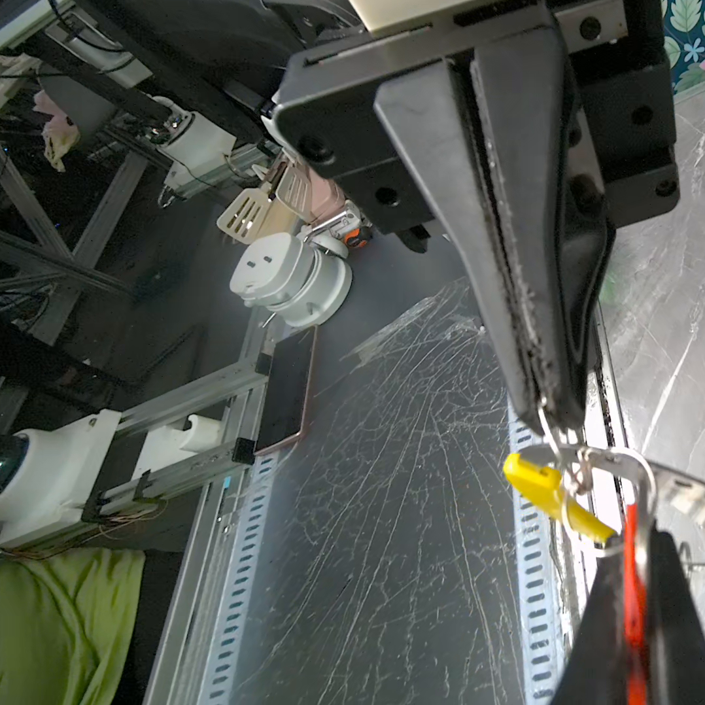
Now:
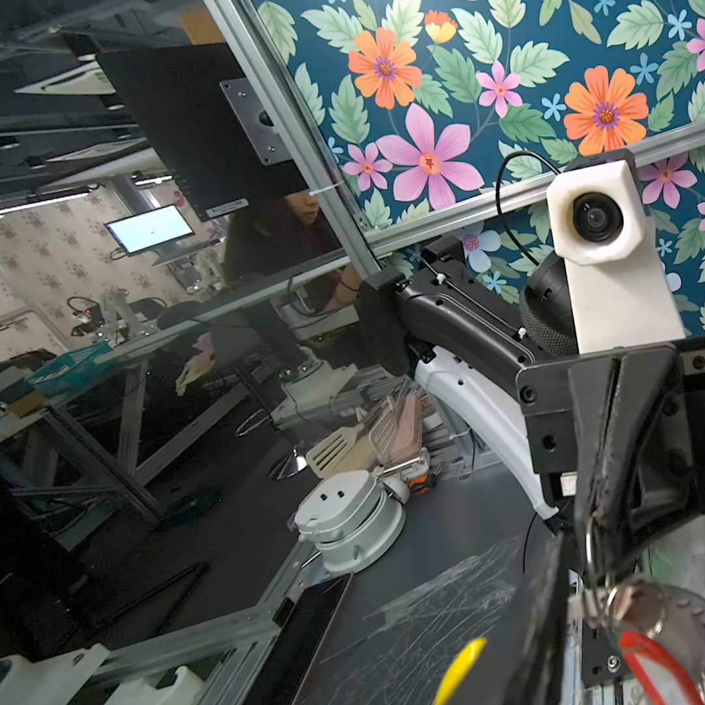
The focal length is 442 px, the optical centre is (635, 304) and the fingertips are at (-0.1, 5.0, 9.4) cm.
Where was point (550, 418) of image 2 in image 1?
[374, 173]
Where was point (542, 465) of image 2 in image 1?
[390, 222]
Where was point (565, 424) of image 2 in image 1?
[399, 175]
